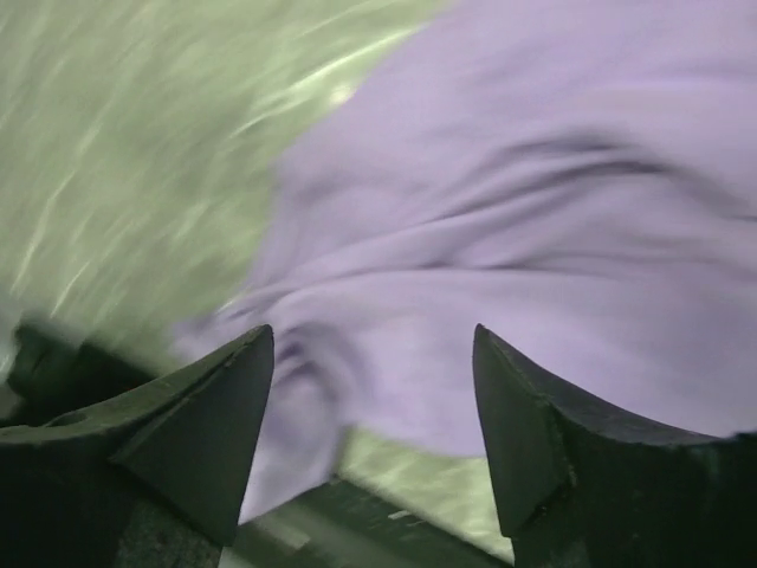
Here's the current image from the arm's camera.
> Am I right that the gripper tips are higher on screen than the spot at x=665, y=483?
yes
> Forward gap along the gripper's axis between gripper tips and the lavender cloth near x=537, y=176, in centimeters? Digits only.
14.6
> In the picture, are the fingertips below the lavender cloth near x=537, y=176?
yes
